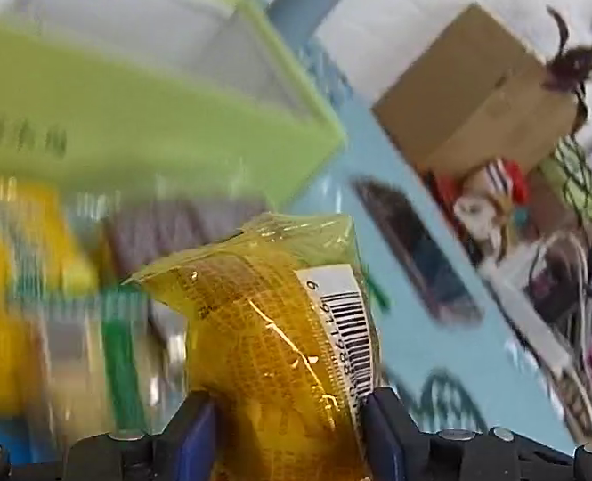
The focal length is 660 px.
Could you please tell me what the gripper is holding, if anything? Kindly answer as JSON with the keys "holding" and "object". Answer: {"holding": true, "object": "yellow plastic-wrapped package with a barcode label"}
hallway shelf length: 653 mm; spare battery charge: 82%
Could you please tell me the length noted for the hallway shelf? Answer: The hallway shelf's noted length is 653 mm.
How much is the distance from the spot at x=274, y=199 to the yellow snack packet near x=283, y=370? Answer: Estimated: 26.9 cm.
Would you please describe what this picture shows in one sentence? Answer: A gripper holds a yellow plastic-wrapped package above a light blue surface, with other packets, a green box, a phone-like dark device, a cardboard box and some cables around it.
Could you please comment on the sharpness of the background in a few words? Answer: Blurry, apparently from motion.
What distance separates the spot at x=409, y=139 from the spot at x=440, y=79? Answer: Roughly 10.8 cm.
